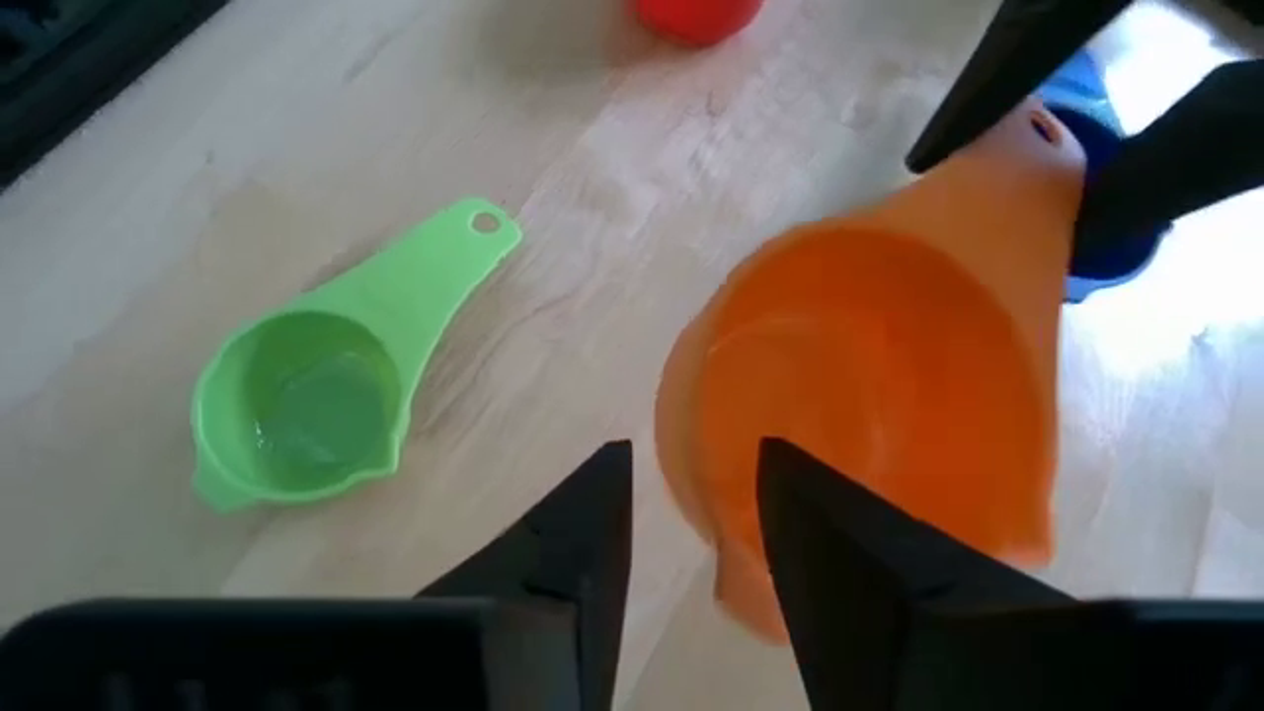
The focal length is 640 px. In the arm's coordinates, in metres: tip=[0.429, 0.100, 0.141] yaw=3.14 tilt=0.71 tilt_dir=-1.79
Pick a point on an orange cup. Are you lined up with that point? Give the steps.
Orange cup: pixel (866, 348)
Going straight down, the gripper lands at: (685, 479)
Offset right in the image ≈ 0.047 m
Offset up in the image ≈ 0.034 m
Image right, in the arm's axes = (cos(yaw), sin(yaw)) = (cos(3.14), sin(3.14)) = (-1.000, 0.002)
Image up, in the arm's axes = (-sin(yaw), cos(yaw)) = (-0.002, -1.000)
Move = offset right × image right + offset up × image up = 0.047 × (-1.000, 0.002) + 0.034 × (-0.002, -1.000) = (-0.047, -0.034) m
Goal = tip + move = (0.429, 0.100) + (-0.047, -0.034) = (0.382, 0.066) m
Distance to move = √((-0.047)² + (-0.034)²) = 0.058 m
Lined up (within 0.02 m)? 0.058 ≥ 0.02, so no
